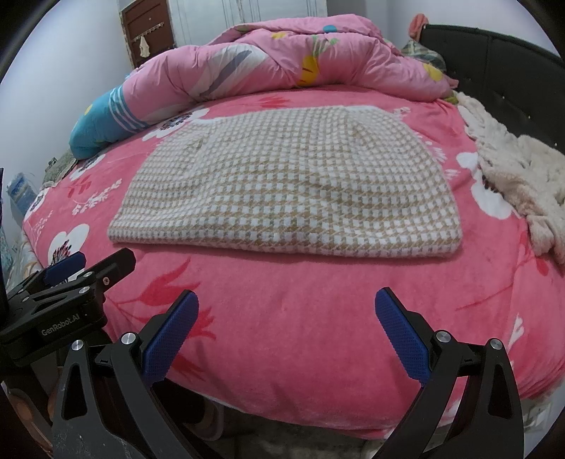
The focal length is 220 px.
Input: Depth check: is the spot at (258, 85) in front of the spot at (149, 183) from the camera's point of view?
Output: no
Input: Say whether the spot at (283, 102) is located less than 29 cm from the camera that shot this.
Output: no
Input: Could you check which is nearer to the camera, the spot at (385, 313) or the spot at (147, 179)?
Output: the spot at (385, 313)
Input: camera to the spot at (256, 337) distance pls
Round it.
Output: ~17 cm
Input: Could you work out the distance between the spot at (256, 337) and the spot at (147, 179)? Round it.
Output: ~28 cm
